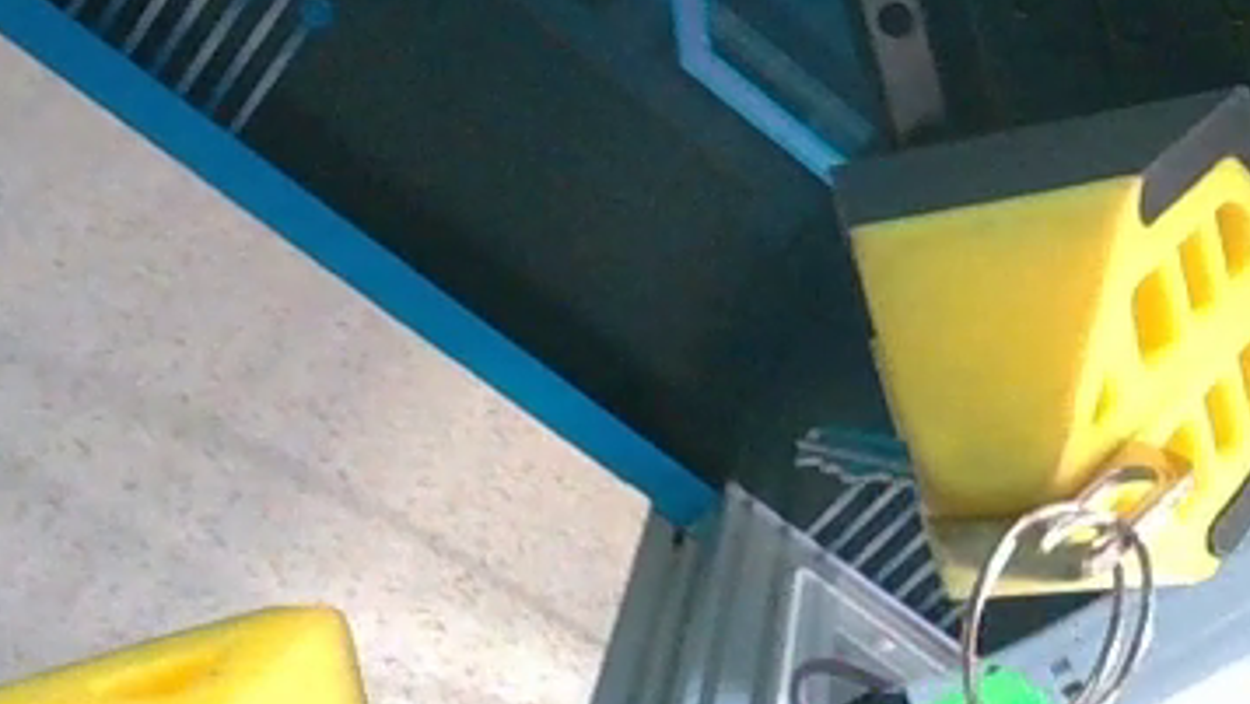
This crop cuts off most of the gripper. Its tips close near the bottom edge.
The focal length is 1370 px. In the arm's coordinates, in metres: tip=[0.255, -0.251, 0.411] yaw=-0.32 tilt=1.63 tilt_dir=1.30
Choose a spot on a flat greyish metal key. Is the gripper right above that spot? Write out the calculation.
Flat greyish metal key: at (1090, 523)
Spot straight below the gripper: below the picture
Error right in the picture: about 0.033 m
Error up in the picture: about 0.045 m
Picture right, in the arm's axes = (cos(yaw), sin(yaw)) = (cos(-0.32), sin(-0.32)) = (0.949, -0.315)
Picture up, in the arm's axes = (-sin(yaw), cos(yaw)) = (0.315, 0.949)
Move = error right * picture right + error up * picture up = 0.033 * (0.949, -0.315) + 0.045 * (0.315, 0.949) = (0.045, 0.032) m
New position = tip + move = (0.255, -0.251) + (0.045, 0.032) = (0.300, -0.219) m
Length of the move = sqrt(0.045^2 + 0.032^2) = 0.055 m
Lined up (within 0.02 m)? 0.055 >= 0.02, so no
